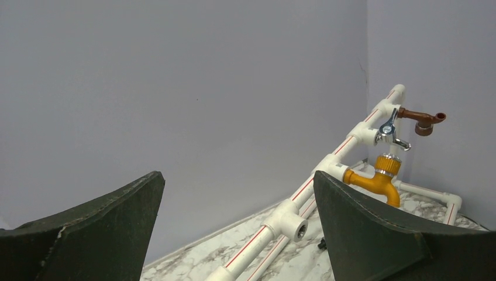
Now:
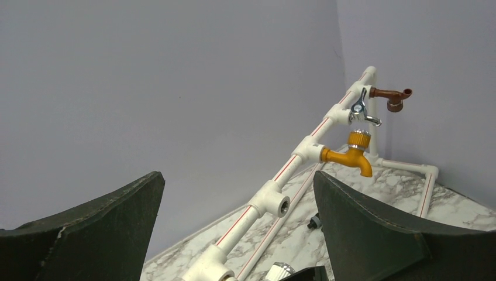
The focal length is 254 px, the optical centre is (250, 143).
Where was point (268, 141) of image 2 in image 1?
[282, 153]
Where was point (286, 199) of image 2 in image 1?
[304, 223]
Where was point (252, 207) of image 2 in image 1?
[266, 228]
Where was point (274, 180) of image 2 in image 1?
[291, 199]
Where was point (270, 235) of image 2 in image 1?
[276, 249]
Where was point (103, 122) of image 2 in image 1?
[117, 119]
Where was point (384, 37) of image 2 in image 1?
[415, 55]
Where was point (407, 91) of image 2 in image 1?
[440, 115]
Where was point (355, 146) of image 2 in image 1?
[383, 171]
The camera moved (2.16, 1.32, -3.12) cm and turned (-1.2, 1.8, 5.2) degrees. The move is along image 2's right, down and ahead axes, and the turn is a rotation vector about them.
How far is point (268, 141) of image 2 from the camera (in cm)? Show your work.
In image 1: (282, 153)
Lens distortion: small
Corrected for the turn = (282, 153) rotated by (1.2, -1.8, -5.2) degrees = (274, 145)
Disparity in x = 274 − 268 = 6 px, too small to triangulate
Depth ≈ 94.4 cm
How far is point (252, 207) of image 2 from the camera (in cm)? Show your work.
In image 1: (266, 228)
Lens distortion: small
Corrected for the turn = (266, 228) rotated by (1.2, -1.8, -5.2) degrees = (265, 221)
Disparity in y = 221 − 207 = 14 px
Pixels from centre = 221 − 143 = 78 px
Depth = (focal length × move down − pixels from centre × move ahead) / disparity = (254 × 1.32 − 78 × (-3.12)) / 14 = (335.28 − (-243.36)) / 14 = 578.64 / 14 = 41.3 cm
